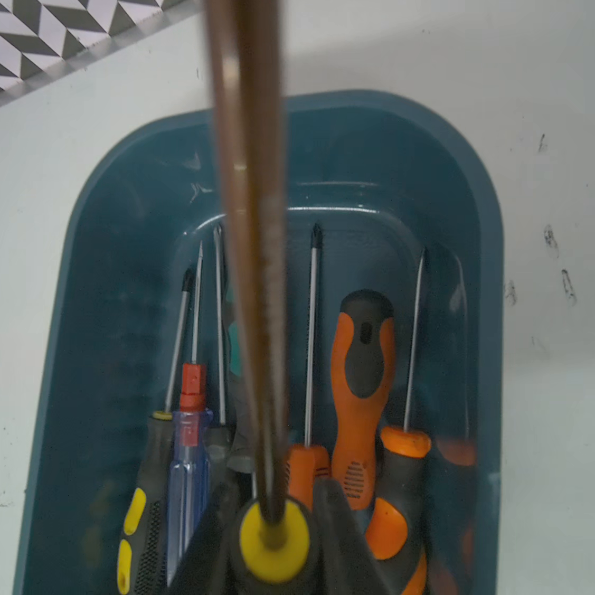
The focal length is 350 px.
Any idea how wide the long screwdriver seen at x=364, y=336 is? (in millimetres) 20 mm or so.
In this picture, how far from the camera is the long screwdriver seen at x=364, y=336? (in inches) Its depth is about 5.7 in.
